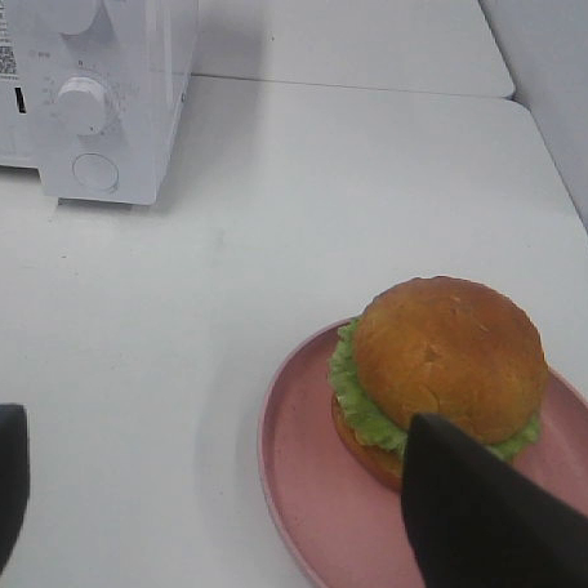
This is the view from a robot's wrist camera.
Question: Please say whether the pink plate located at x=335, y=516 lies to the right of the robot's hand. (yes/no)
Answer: yes

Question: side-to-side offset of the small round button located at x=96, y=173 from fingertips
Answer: left by 9.0 cm

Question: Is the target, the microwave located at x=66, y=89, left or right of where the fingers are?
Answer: left

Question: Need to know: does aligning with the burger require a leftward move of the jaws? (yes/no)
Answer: no

